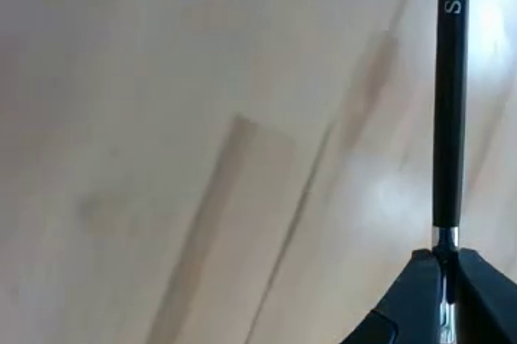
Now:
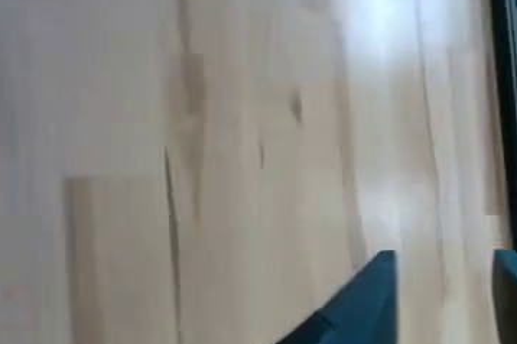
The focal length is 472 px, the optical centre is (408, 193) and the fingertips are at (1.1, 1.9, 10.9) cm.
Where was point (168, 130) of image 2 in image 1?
[340, 105]
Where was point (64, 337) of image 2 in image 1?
[153, 305]
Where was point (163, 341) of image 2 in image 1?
[237, 330]
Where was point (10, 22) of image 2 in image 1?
out of view
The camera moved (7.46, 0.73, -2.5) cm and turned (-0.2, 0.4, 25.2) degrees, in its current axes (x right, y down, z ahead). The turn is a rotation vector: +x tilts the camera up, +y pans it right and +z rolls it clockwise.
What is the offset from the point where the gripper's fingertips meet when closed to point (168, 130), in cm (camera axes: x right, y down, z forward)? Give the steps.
In image 1: (340, 105)
Lens distortion: small
With the camera's turn undone = (340, 105) rotated by (0.2, -0.4, -25.2) degrees = (305, 141)
Parallax in x = 305 − 168 = 137 px
Pixels from centre = 305 − 408 = -103 px
Depth = (focal length × move right − pixels from centre × move ahead) ÷ parallax = (472 × 7.46 − (-103) × (-2.5)) ÷ 137 = (3521.12 − 257.5) ÷ 137 = 3263.62 ÷ 137 = 23.8 cm
Right of the camera = (x − centre x) × depth ÷ focal length = (168 − 408) × 23.8 ÷ 472 = -12.1 cm
Down from the camera = (y − centre y) × depth ÷ focal length = (130 − 193) × 23.8 ÷ 472 = -3.2 cm
From the fingertips = (right, down, depth) − fingertips = (-12.1, -3.2, 23.8) − (1.1, 1.9, 10.9) = (-13.2, -5.1, 12.9) cm
Between the fingers? no
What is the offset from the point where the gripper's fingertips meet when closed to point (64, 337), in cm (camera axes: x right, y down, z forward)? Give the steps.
In image 1: (153, 305)
Lens distortion: small
With the camera's turn undone = (153, 305) rotated by (0.2, -0.4, -25.2) degrees = (221, 402)
Parallax in x = 221 − 64 = 157 px
Pixels from centre = 221 − 408 = -187 px
Depth = (focal length × move right − pixels from centre × move ahead) ÷ parallax = (472 × 7.46 − (-187) × (-2.5)) ÷ 157 = (3521.12 − 467.5) ÷ 157 = 3053.62 ÷ 157 = 19.4 cm
Right of the camera ≈ -14.4 cm
Down from the camera ≈ 6.0 cm
From the fingertips = (right, down, depth) − fingertips = (-14.4, 6.0, 19.4) − (1.1, 1.9, 10.9) = (-15.5, 4.1, 8.5) cm
Between the fingers? no
